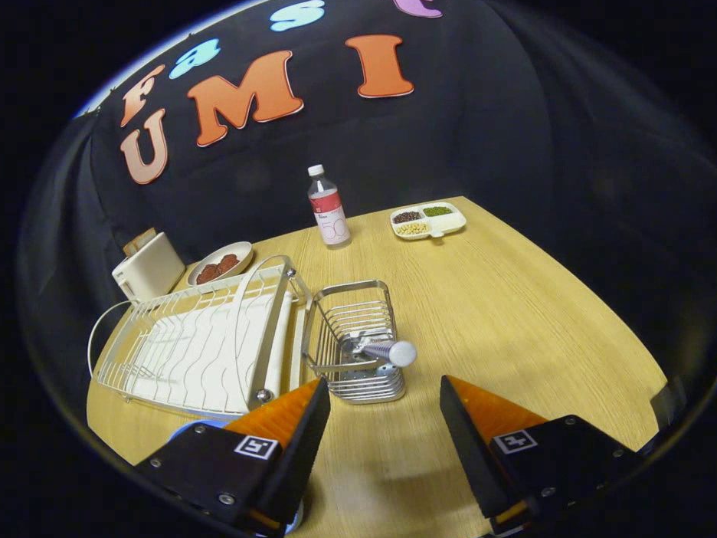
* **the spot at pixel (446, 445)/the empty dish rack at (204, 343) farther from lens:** the empty dish rack at (204, 343)
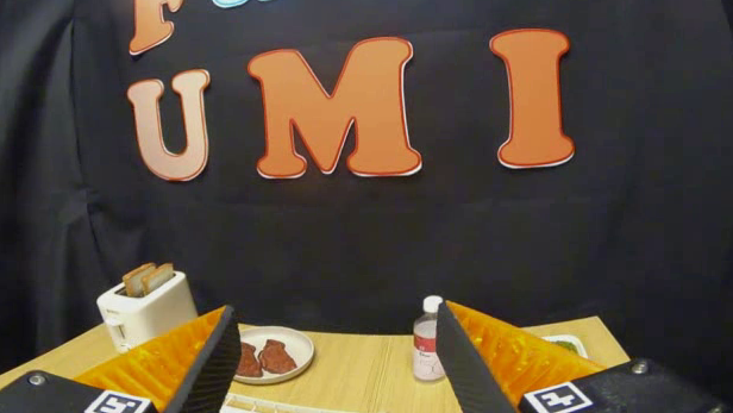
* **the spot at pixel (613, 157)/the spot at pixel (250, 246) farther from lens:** the spot at pixel (250, 246)
